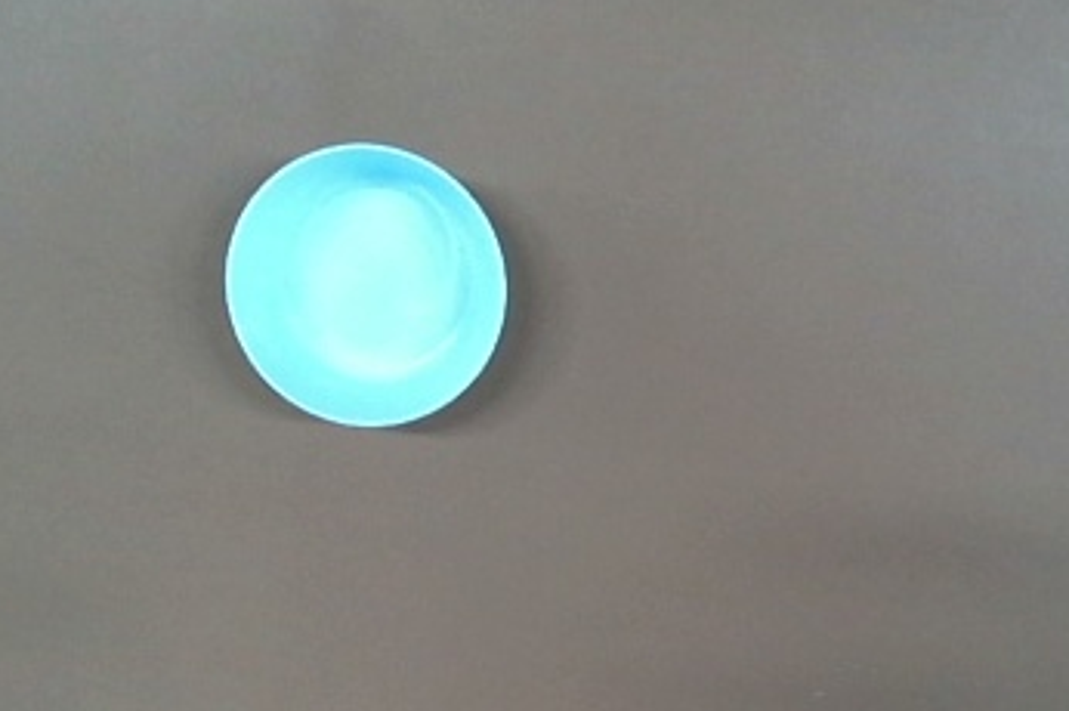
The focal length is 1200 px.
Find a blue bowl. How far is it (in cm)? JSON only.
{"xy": [366, 282], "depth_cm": 55.1}
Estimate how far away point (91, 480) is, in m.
0.572
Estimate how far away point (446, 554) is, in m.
0.588
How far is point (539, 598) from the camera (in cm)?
59.5
